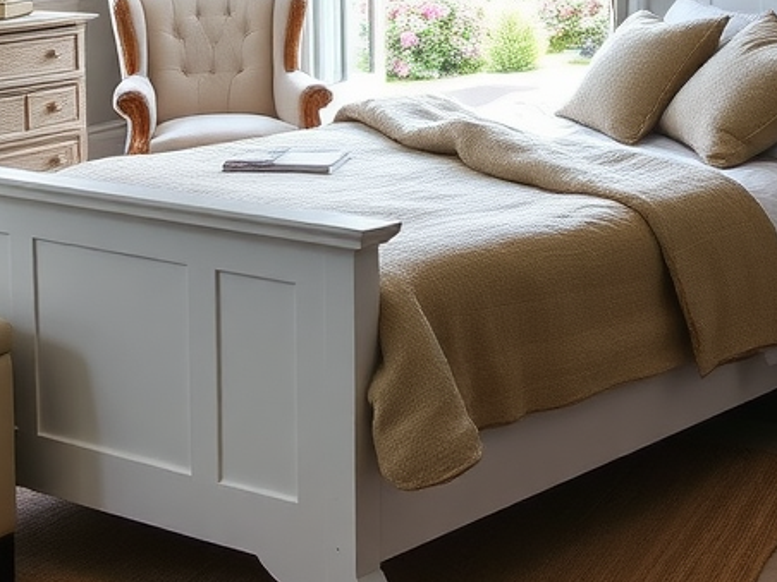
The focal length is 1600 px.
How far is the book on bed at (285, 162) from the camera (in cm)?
365.8
